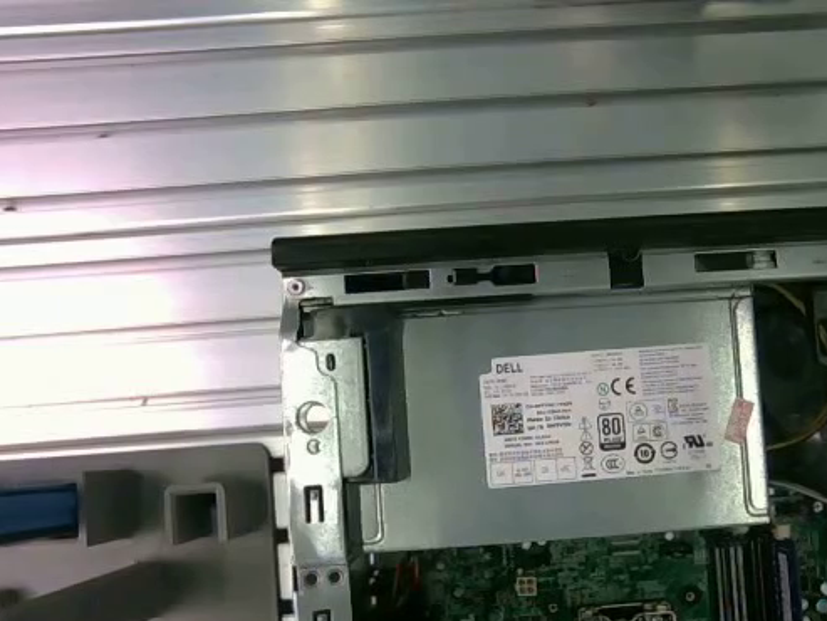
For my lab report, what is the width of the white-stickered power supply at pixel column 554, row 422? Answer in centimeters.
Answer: About 10.8 cm
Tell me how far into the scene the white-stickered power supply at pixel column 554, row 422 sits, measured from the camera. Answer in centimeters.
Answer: About 22.0 cm
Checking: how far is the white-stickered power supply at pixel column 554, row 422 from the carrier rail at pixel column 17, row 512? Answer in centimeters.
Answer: About 24.3 cm
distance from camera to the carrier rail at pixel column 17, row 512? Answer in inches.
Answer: About 11.4 in
